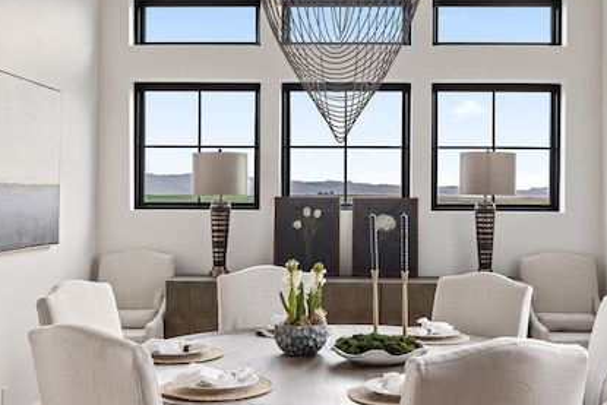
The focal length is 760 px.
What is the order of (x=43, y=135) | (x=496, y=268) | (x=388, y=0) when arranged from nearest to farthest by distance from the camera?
1. (x=388, y=0)
2. (x=43, y=135)
3. (x=496, y=268)

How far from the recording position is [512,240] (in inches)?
199

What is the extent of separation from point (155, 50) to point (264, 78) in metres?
0.76

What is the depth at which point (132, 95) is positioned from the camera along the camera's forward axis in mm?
5282

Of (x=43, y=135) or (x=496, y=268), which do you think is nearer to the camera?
(x=43, y=135)

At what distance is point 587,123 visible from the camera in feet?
16.5

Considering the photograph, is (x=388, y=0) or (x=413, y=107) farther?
(x=413, y=107)

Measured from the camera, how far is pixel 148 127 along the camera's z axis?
5368 mm

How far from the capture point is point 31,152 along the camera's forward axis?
13.6ft

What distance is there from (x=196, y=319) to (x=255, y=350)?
197cm

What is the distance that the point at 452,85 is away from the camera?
5.19 m

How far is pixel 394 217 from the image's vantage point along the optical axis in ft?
16.6

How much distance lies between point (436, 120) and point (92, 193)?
2362 mm

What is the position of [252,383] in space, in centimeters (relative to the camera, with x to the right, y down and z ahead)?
(-15, 53, 226)

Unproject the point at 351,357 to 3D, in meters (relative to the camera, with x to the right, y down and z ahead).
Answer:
(0.16, 0.51, 2.53)

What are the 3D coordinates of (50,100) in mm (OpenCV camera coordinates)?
(-1427, -579, 4400)

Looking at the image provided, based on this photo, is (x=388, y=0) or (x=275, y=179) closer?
(x=388, y=0)

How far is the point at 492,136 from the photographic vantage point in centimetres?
520

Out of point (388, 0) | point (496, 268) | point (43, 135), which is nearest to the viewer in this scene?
point (388, 0)

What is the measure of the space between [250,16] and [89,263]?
6.50 feet

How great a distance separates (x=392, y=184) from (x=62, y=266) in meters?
2.20

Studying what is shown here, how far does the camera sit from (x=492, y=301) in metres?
3.44

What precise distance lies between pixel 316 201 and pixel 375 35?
2695mm
